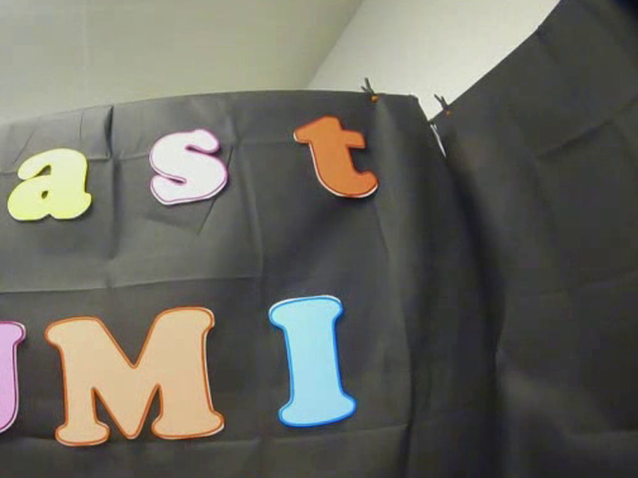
Question: Estimate the camera's range to point (274, 273).
A: 0.764 metres
B: 0.380 metres
C: 1.538 metres
D: 3.094 metres
Answer: A

Question: distance point (262, 333) and point (76, 339)
A: 0.201 metres
B: 0.332 metres
Answer: B

Question: Compare point (262, 333) with point (438, 106): which one is closer to the camera?
A: point (262, 333)
B: point (438, 106)
Answer: A

